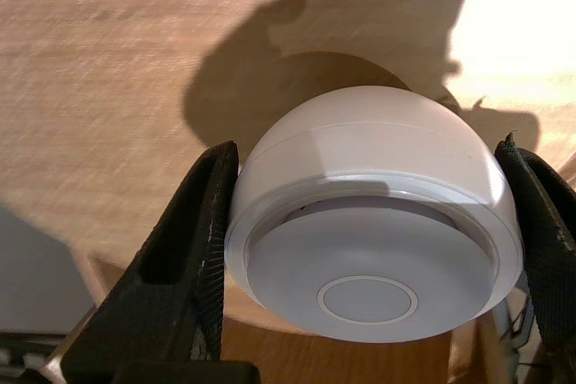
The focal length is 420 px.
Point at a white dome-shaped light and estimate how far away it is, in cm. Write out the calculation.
Location: (375, 243)
Edge pixels: (231, 214), (515, 214)
Apparent size = 515 - 231 = 284 px
Physical size ~ 6.0 cm
Depth = focal length * physical size / apparent size = 420 * 6.0 / 284 = 8.9 cm
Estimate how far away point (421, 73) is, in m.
0.135
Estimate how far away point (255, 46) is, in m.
0.142
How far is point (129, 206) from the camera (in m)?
0.192
